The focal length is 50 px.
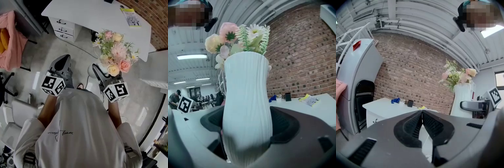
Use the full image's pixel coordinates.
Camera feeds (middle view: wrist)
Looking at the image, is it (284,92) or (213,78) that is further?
(213,78)

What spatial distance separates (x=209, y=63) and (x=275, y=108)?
3523 mm

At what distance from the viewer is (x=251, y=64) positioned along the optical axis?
0.059 m

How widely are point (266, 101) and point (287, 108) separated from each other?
0.671m

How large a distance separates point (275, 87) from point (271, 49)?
791 millimetres

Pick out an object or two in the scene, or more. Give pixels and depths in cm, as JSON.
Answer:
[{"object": "vase", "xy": [246, 108], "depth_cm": 5.1}]

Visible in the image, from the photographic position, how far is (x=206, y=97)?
3.463 metres

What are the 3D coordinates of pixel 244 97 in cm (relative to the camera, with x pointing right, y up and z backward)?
(-0.8, -1.6, -5.4)

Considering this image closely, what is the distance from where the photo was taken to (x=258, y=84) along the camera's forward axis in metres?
0.061

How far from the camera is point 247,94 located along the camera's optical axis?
5.5cm

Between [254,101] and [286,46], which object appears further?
[286,46]

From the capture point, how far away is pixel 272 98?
36.00 inches

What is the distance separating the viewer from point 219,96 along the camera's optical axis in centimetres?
122.6

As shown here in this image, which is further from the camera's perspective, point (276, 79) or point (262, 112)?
point (276, 79)

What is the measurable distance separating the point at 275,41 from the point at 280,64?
1.687 feet

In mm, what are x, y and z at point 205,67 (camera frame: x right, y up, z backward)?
(-3063, 1075, -2387)

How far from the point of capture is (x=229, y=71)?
61mm

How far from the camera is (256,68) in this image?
61 mm
